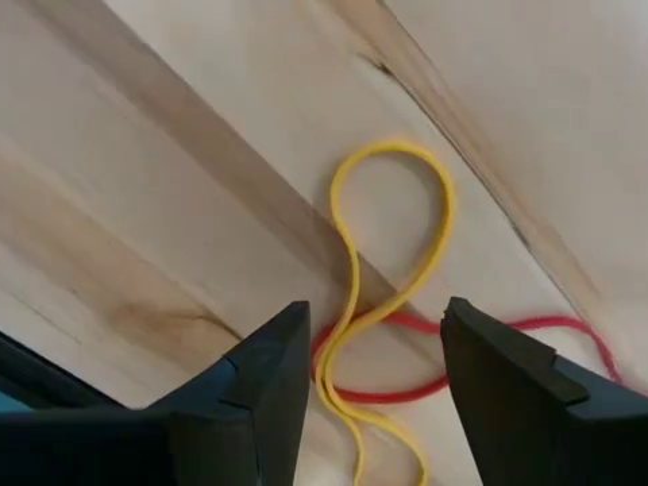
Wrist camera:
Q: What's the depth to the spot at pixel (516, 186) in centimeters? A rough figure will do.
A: 11 centimetres.
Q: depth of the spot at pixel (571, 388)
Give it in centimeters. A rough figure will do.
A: Estimated at 6 centimetres.
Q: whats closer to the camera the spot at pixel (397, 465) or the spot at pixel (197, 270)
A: The spot at pixel (197, 270) is nearer the lens.
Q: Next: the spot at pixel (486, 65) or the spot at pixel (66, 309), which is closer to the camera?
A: Pretty sure it's the spot at pixel (486, 65).
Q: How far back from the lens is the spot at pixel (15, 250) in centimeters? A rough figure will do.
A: It's about 12 centimetres away.
